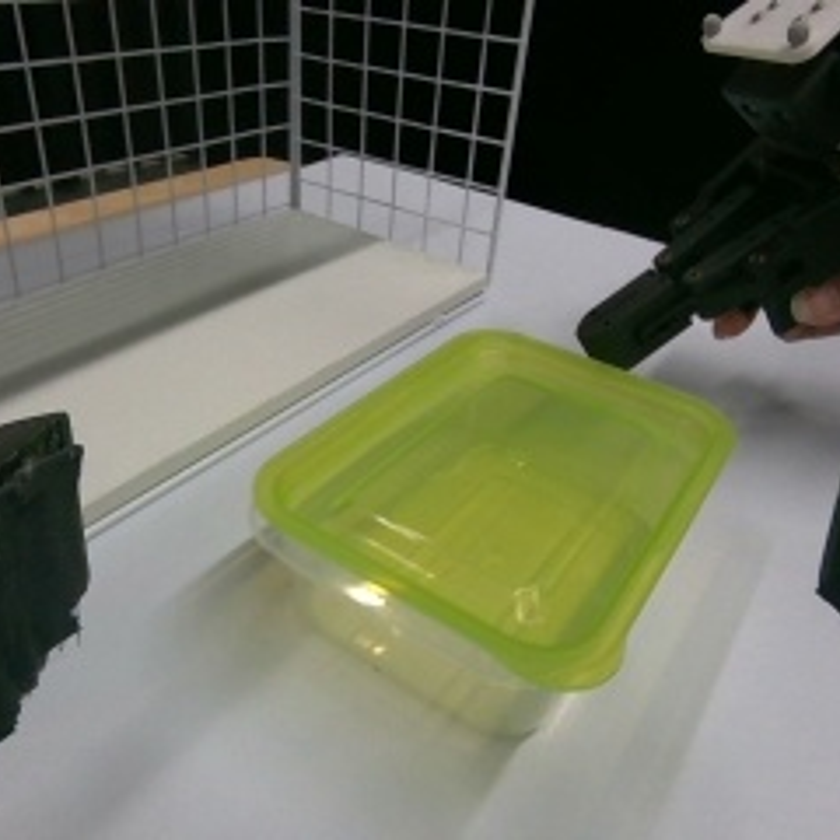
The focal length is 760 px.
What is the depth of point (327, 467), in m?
0.257
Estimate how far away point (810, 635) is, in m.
0.254
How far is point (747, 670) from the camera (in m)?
0.240
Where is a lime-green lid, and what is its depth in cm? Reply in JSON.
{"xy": [498, 488], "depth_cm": 29.7}
